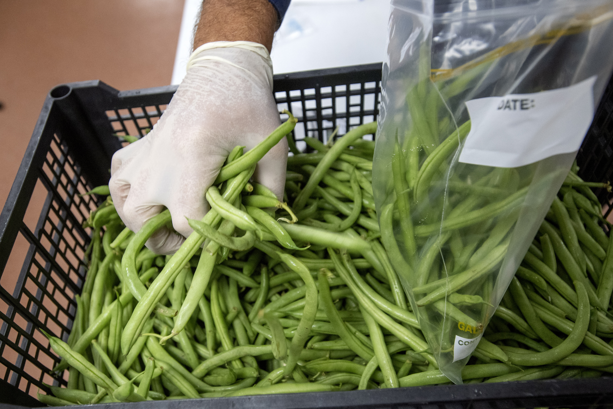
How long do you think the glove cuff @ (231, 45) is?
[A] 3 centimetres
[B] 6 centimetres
B
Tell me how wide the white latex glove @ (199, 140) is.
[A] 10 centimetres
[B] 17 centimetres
A
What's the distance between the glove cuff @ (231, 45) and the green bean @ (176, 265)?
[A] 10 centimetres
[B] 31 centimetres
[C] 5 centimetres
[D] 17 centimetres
D
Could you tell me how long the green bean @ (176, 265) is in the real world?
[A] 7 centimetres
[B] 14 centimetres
B
